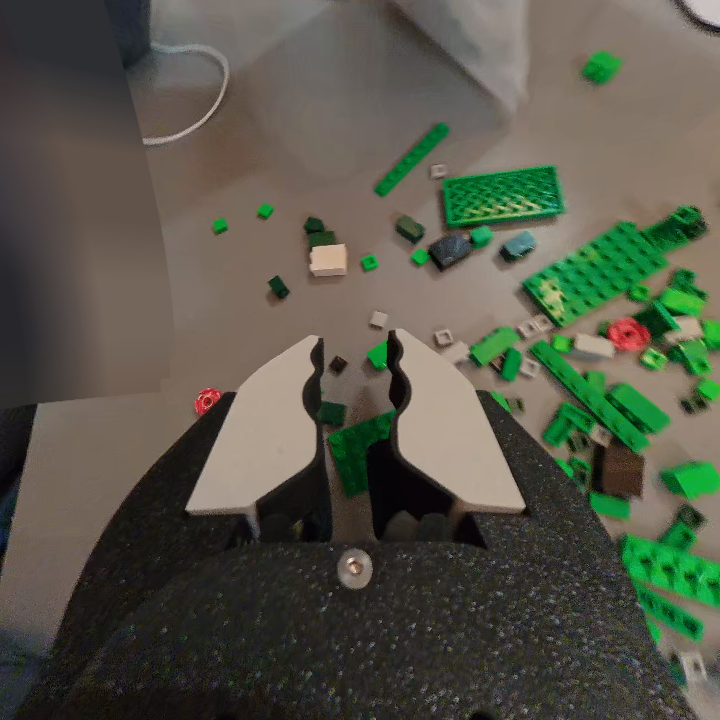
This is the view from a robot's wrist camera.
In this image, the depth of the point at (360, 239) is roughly 190 mm.
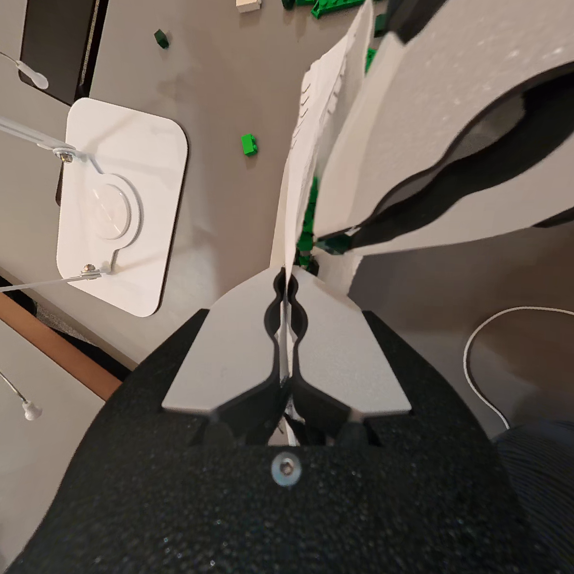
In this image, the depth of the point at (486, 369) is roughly 228 mm.
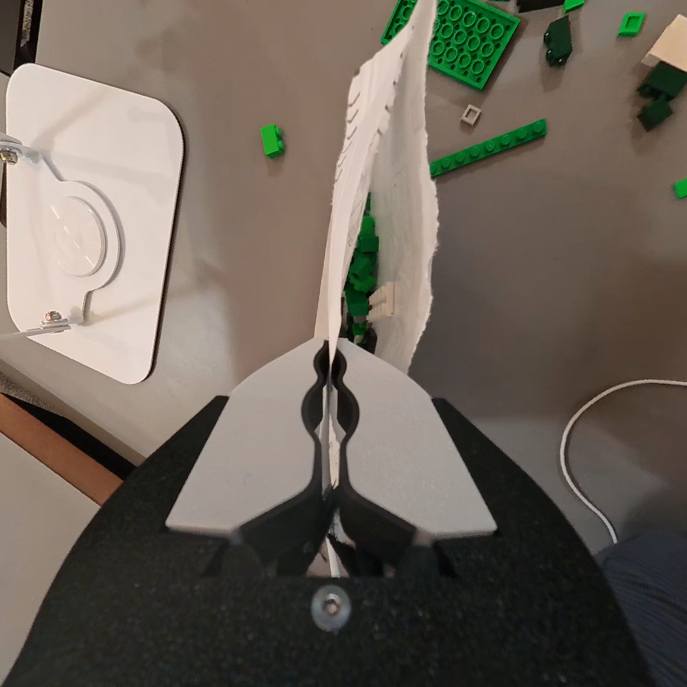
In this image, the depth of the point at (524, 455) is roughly 237 mm.
